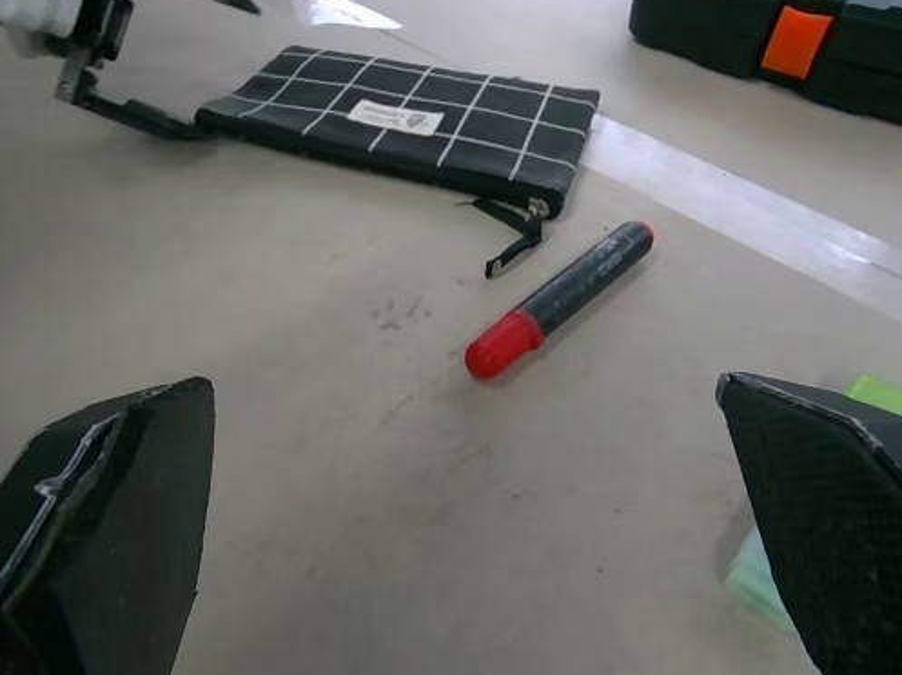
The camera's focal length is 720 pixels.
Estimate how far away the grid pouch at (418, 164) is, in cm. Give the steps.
Physical size ≈ 20.0 cm
Edge pixels: (203, 130), (569, 188)
Size in pixels = √((569 − 203)² + (188 − 130)²) = 371 px
Distance = focal length × physical size ÷ size in pixels = 720 × 20.0 ÷ 371 = 38.8 cm
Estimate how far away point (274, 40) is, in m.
0.482
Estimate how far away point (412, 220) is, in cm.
34.1
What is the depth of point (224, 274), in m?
0.316
